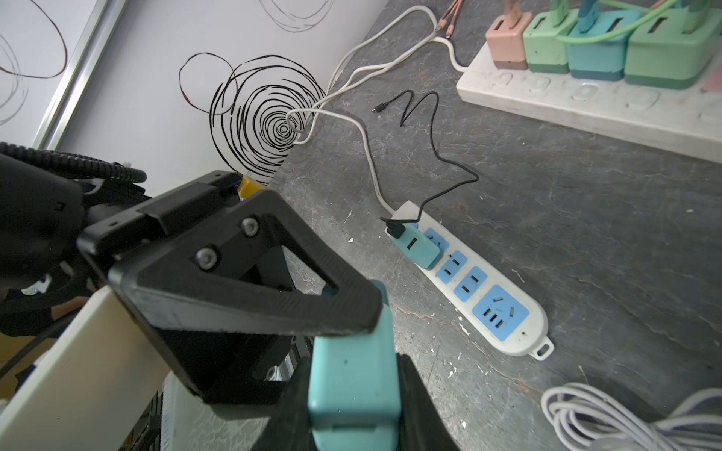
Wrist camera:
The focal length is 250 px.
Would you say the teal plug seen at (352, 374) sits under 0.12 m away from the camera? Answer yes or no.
Yes.
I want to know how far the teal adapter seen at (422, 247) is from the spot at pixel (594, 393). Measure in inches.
6
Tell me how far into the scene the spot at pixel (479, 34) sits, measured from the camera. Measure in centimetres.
39
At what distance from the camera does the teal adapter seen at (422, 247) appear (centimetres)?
25
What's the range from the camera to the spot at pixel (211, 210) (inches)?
4
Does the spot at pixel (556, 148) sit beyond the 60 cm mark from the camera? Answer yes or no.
No.
